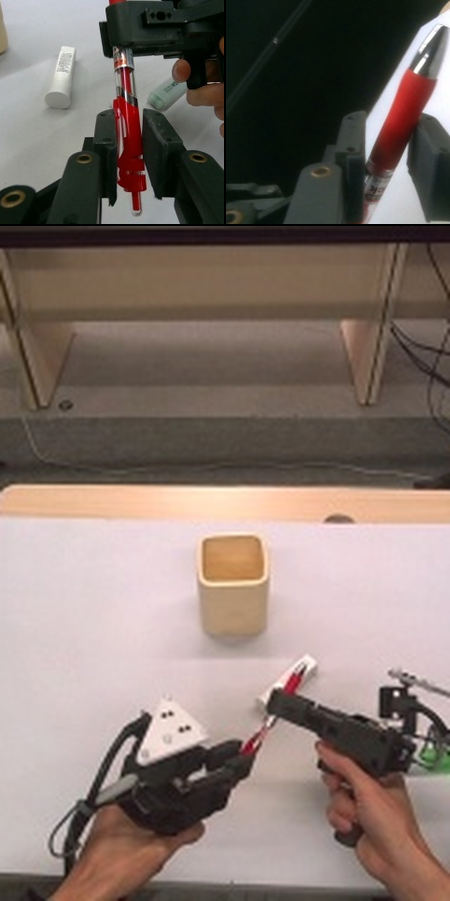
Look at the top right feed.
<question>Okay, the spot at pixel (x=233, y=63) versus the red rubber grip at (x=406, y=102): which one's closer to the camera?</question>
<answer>Comparing the spot at pixel (x=233, y=63) with the red rubber grip at (x=406, y=102), the nearer to the camera is the red rubber grip at (x=406, y=102).</answer>
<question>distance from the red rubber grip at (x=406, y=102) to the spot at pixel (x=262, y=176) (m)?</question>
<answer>Straight-line distance, the red rubber grip at (x=406, y=102) to the spot at pixel (x=262, y=176): 1.27 metres.</answer>
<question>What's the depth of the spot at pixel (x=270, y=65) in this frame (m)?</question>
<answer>The spot at pixel (x=270, y=65) lies at roughly 1.26 metres from the camera.</answer>
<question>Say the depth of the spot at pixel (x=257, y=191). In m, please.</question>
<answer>From the viewpoint of this photo, the spot at pixel (x=257, y=191) is 0.18 metres away.</answer>
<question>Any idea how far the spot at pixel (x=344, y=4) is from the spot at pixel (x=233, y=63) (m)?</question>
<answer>Between the spot at pixel (x=344, y=4) and the spot at pixel (x=233, y=63), the distance is 0.64 metres.</answer>
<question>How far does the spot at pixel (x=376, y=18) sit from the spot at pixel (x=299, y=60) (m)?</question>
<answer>Straight-line distance, the spot at pixel (x=299, y=60) to the spot at pixel (x=376, y=18): 0.49 metres.</answer>
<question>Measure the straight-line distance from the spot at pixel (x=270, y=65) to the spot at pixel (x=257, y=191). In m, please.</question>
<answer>Straight-line distance, the spot at pixel (x=270, y=65) to the spot at pixel (x=257, y=191): 1.14 metres.</answer>
